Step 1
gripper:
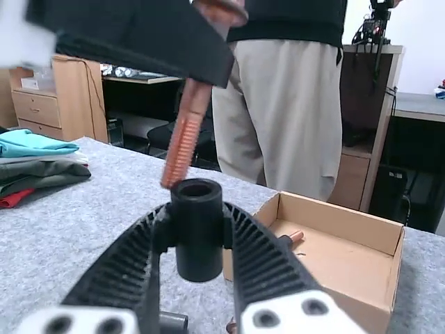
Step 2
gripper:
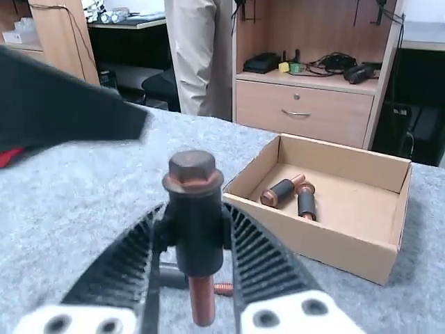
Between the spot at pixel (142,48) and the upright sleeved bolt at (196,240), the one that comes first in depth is the upright sleeved bolt at (196,240).
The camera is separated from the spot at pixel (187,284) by 25.0 cm.
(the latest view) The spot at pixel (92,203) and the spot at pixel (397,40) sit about 87.2 cm from each other.
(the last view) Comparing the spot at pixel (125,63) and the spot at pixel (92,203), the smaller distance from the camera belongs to the spot at pixel (92,203).
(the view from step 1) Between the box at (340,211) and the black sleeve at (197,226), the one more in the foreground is the black sleeve.
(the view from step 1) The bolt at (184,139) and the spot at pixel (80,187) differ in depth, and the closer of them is the bolt at (184,139).
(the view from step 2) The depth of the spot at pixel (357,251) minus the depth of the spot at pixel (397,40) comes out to -60.0 cm.
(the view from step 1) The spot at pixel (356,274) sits 32.8 cm from the camera.
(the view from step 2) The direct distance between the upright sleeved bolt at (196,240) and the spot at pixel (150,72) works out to 182.4 cm.
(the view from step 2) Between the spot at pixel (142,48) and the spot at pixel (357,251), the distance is 175.0 cm.
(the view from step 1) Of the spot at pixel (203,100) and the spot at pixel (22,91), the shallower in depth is the spot at pixel (203,100).
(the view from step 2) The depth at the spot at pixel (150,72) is 181.3 cm.
